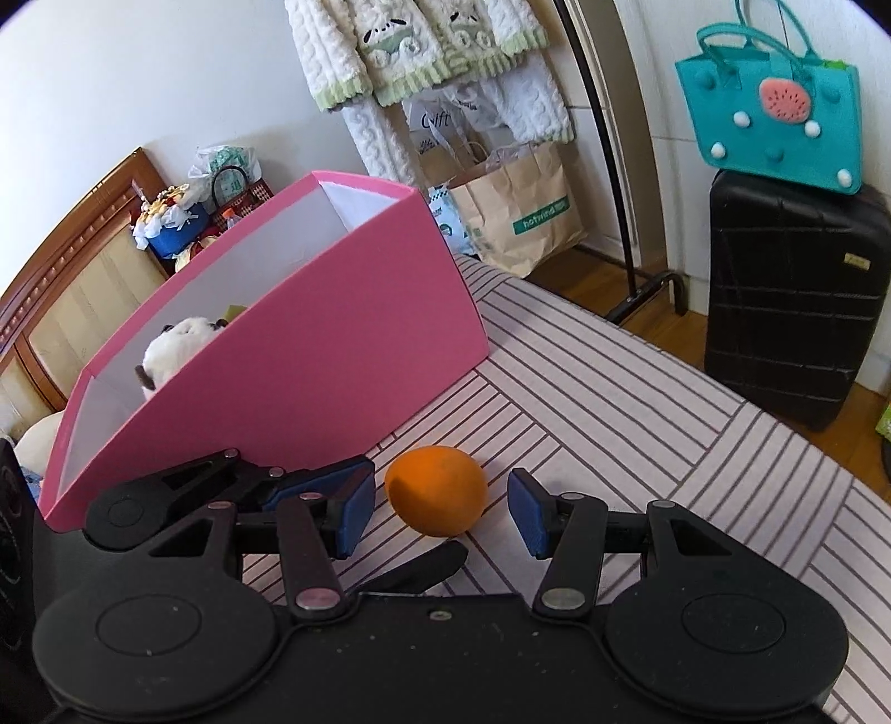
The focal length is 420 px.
**If the white plush at column 181, row 340 were spun around to face directly away from the orange soft ball at column 434, row 486, which side of the picture would it be facing, left or right?**
left

**Knock the orange soft ball at column 434, row 486 into the white plush at column 181, row 340: which way does the white plush at column 181, row 340 go on camera, right or left?**
left

